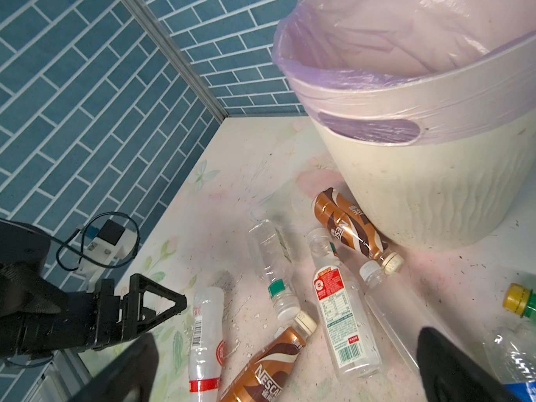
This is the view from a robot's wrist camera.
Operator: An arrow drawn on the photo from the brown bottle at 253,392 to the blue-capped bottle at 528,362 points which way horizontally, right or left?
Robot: right
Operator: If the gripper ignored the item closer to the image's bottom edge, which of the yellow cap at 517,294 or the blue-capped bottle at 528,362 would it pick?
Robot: the yellow cap
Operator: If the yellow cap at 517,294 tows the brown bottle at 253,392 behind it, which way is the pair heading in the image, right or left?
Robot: right
